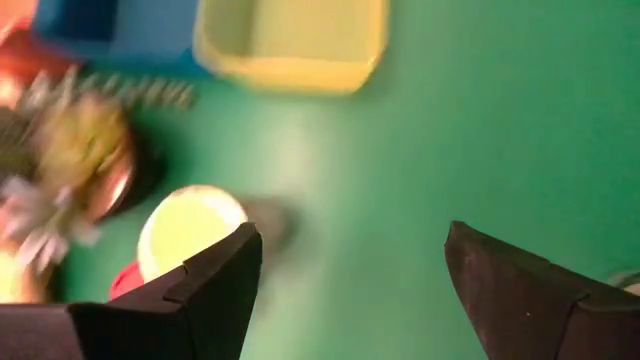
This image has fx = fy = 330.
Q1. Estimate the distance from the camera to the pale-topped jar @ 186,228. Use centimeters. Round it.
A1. 19

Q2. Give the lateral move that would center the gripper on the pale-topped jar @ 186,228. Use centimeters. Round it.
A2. 9 left

